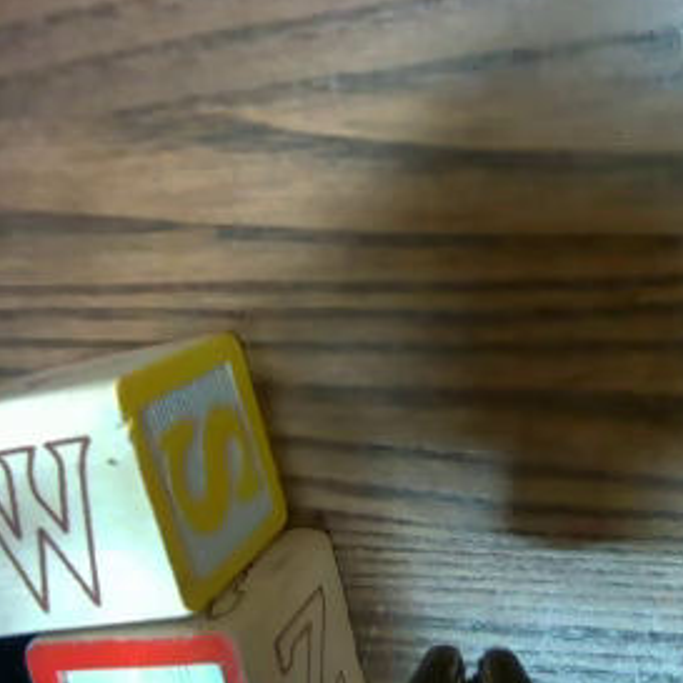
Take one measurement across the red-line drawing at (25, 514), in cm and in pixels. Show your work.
Physical size ≈ 1.9 cm
Edge pixels: (15, 448), (39, 604)
Apparent size = √((39 − 15)² + (604 − 448)²) = 158 px
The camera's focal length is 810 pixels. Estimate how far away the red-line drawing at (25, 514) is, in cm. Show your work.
Distance = focal length × physical size ÷ apparent size = 810 × 1.9 ÷ 158 = 9.7 cm
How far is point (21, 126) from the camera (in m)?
0.115
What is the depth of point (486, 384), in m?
0.110
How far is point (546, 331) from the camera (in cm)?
10.7
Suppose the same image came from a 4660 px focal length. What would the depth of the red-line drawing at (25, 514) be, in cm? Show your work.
Distance = focal length × physical size ÷ apparent size = 4660 × 1.9 ÷ 158 = 56.0 cm
